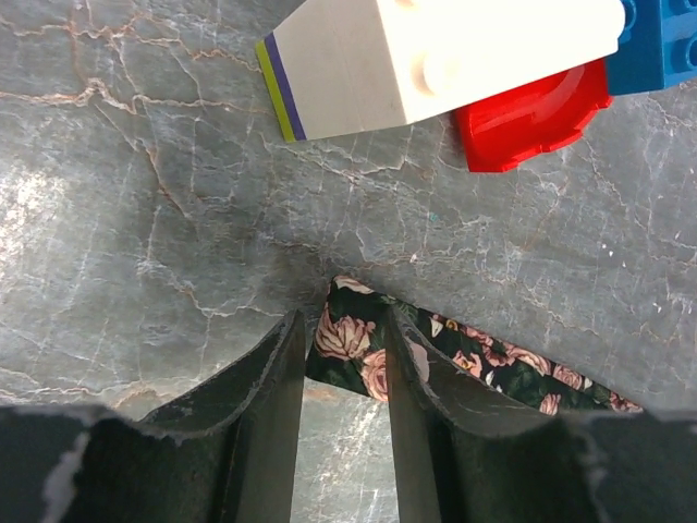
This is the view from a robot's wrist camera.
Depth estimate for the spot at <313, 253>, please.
0.172 m.

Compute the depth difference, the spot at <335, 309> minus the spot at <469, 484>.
0.115 m.

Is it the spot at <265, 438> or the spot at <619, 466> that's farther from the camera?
The spot at <265, 438>.

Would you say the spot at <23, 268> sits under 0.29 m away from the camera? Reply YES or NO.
YES.

